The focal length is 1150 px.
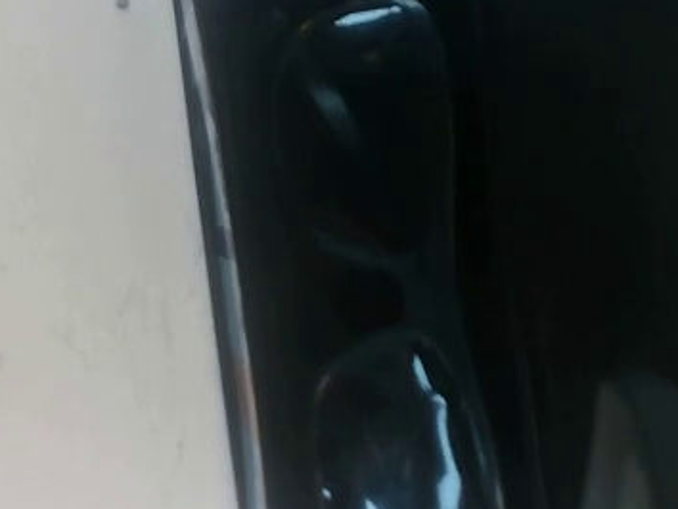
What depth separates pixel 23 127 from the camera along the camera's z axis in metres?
0.265

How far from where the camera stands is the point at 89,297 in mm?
269

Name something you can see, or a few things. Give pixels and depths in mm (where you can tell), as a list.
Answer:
- glasses [395,460]
- case [654,92]: 246 mm

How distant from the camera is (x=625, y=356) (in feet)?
0.831

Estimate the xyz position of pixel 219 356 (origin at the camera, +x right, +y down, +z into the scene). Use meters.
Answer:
(-0.029, 0.025, 0.276)

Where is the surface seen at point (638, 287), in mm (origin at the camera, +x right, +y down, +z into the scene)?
(63, 7, 251)

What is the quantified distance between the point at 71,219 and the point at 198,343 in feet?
0.140

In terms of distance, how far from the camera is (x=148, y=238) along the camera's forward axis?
10.70 inches

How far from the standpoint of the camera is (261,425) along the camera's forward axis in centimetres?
24.8

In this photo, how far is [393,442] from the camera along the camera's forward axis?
0.253 meters

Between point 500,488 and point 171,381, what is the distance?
80mm

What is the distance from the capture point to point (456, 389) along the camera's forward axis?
0.836 feet

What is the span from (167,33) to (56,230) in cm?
5.4

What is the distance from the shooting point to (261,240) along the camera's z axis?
24.8 cm
